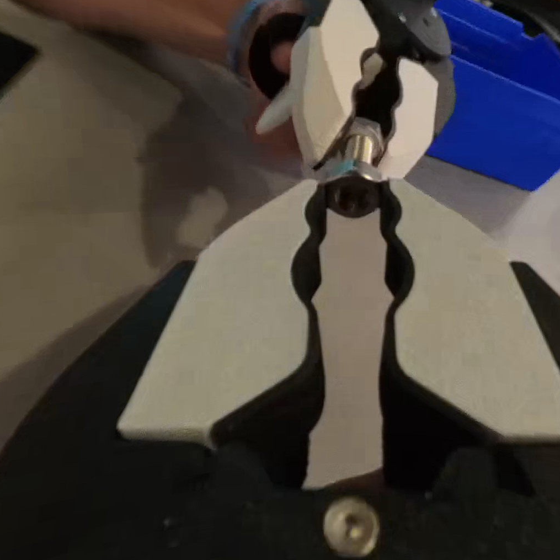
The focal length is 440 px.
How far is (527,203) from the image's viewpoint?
1.353 feet

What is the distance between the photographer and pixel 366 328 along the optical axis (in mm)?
270

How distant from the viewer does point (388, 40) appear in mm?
199

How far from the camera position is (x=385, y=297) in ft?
0.94

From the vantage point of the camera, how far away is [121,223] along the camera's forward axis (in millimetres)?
268

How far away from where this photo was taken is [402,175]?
0.17 metres

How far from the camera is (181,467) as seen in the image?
0.07 metres

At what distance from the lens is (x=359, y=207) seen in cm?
13.3

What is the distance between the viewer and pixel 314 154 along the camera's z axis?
0.15 metres
